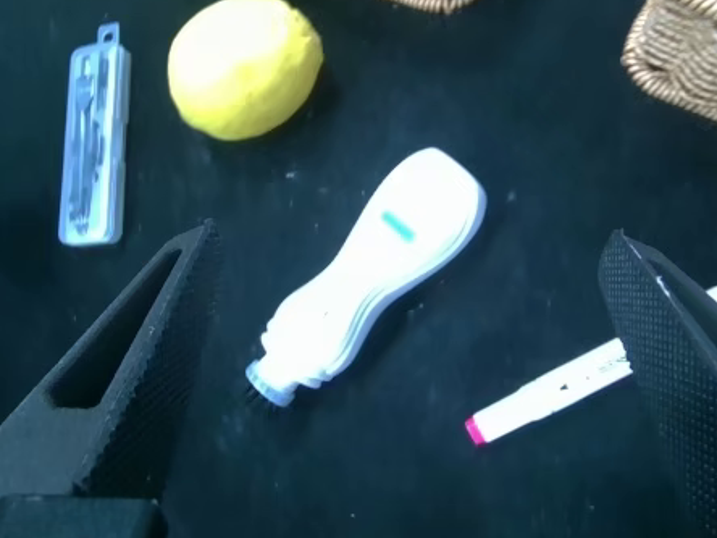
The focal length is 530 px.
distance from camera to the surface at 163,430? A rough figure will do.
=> 0.09 m.
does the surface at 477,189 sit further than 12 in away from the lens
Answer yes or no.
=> No.
